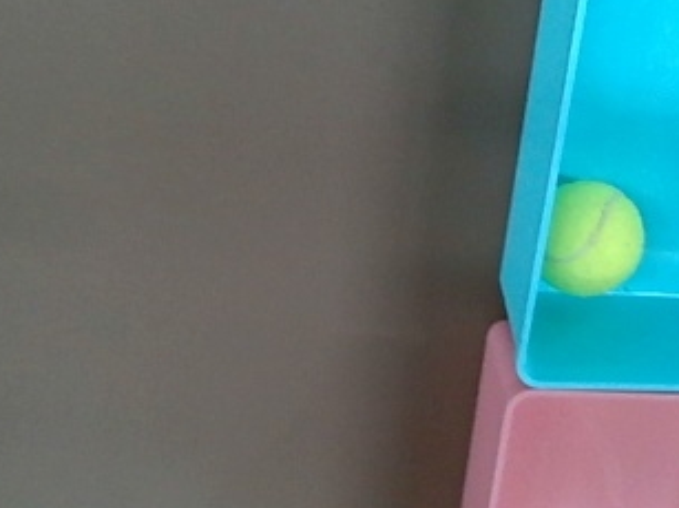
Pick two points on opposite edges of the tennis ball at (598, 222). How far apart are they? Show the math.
Actual size ≈ 6.3 cm
Endpoints: (587, 294), (605, 183)
Apparent size = √((605 - 587)² + (294 - 183)²) = 112 px
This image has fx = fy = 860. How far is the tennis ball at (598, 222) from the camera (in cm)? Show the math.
Distance = focal length × actual size / apparent size = 860 × 6.3 / 112 = 48.4 cm
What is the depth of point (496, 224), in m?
0.521
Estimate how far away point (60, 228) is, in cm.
49.3
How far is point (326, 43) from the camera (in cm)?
46.5
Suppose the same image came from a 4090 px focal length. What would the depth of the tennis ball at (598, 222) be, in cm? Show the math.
Distance = focal length × actual size / apparent size = 4090 × 6.3 / 112 = 230.1 cm
